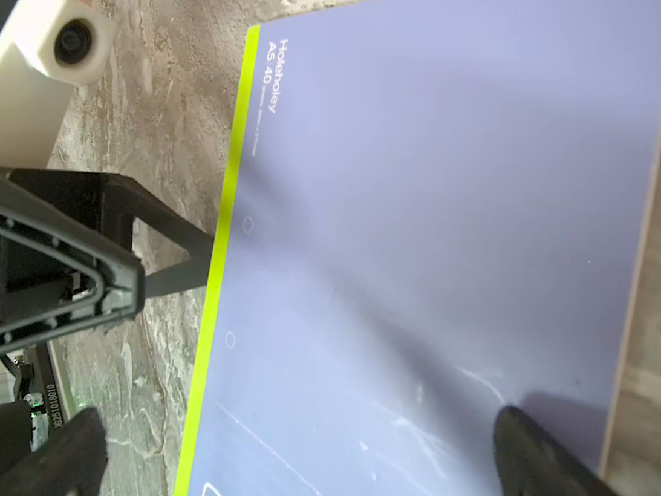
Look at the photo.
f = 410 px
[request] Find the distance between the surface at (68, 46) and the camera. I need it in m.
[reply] 0.146 m.
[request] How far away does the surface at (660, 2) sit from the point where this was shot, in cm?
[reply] 8.9 cm.
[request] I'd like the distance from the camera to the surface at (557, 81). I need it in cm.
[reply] 10.2 cm.
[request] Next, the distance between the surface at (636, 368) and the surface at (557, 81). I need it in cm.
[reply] 6.4 cm.
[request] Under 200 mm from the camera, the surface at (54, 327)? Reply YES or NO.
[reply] YES.
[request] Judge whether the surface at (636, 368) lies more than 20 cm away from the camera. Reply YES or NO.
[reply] NO.
